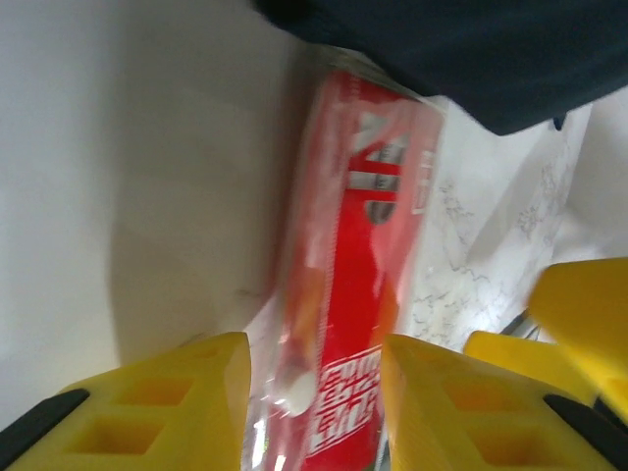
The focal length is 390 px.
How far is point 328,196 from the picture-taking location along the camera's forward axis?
101mm

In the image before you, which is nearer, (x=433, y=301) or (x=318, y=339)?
(x=318, y=339)

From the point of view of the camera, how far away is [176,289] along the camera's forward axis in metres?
0.083

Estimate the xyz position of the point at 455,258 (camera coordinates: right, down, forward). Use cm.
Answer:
(7.6, 1.3, 20.3)

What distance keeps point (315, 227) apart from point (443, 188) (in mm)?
90

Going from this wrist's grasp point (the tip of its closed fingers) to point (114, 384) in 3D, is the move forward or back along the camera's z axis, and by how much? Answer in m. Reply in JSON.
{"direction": "back", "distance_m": 0.029}

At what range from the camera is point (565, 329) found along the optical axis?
0.082 metres

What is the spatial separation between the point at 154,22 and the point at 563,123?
340 millimetres

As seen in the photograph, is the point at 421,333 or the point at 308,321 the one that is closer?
the point at 308,321

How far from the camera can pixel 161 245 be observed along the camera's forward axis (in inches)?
3.06

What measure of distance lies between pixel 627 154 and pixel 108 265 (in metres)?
0.515

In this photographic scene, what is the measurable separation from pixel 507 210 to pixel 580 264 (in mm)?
181

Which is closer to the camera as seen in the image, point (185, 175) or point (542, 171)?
point (185, 175)

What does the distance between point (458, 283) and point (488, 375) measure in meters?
0.154

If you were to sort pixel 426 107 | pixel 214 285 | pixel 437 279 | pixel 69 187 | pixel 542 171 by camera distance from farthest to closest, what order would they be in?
pixel 542 171 > pixel 437 279 > pixel 426 107 > pixel 214 285 > pixel 69 187

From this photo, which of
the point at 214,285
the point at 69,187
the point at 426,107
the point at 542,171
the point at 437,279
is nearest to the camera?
the point at 69,187

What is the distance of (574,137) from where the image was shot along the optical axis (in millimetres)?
358

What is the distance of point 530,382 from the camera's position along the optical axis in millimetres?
68

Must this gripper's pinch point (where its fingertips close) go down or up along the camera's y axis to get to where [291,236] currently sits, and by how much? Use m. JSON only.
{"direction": "up", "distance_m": 0.029}

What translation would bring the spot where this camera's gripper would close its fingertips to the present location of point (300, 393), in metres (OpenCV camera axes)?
(-0.004, 0.017, 0.016)

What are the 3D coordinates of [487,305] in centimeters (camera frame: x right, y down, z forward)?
(12.5, 5.2, 27.5)

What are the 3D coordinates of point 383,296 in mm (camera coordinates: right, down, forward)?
(24, 22, 133)

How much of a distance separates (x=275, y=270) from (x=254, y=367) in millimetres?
29

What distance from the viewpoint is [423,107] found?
130 mm

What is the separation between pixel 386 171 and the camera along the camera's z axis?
0.382 feet

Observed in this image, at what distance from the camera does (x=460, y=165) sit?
6.96 inches

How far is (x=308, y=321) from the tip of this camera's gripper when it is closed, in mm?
14
